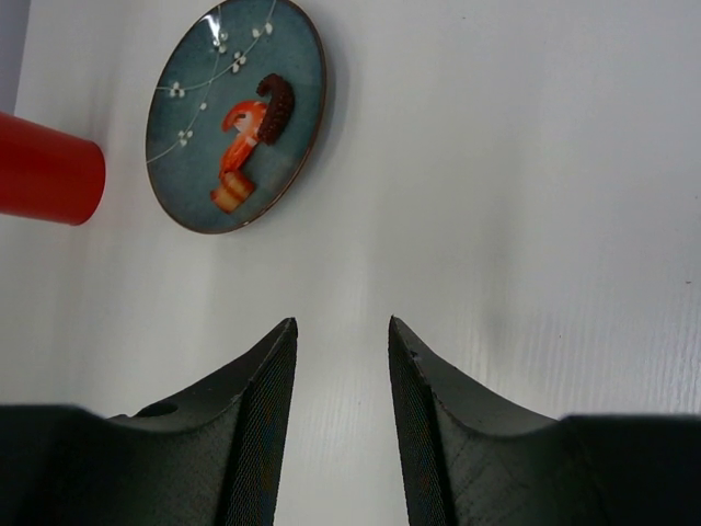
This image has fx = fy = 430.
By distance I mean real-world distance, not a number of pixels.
What's the spatial distance between the point at (257, 477) and the point at (542, 19)? Roughly is fine.
31 centimetres

Checking: how far is the point at (205, 26) from my camera right now? Roughly is fine.
39 centimetres

Camera distance of the point at (309, 328)? Roughly is fine.
34 centimetres

nearer the camera? the point at (257, 477) or the point at (678, 295)
the point at (257, 477)

how far is the point at (94, 60) from the point at (205, 26) in real life
Roughly is fine.
23 centimetres

How far does the camera sit from the point at (94, 60)? Roughly is fine.
53 centimetres

Say how far the point at (309, 328) is from the point at (457, 265). Roughly is fine.
13 centimetres

